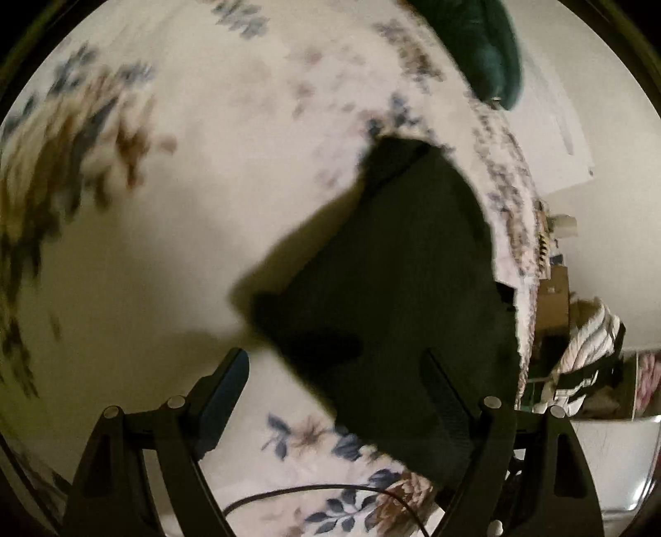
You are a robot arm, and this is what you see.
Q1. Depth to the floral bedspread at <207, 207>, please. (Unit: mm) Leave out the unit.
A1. 136

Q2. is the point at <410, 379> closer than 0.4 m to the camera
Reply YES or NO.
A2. YES

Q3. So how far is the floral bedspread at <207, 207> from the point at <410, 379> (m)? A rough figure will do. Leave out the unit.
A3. 0.19

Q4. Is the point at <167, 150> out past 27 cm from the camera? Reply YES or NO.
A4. NO

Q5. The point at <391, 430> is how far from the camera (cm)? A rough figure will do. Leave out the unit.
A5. 18

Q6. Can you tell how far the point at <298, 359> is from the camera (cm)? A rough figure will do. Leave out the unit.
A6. 15

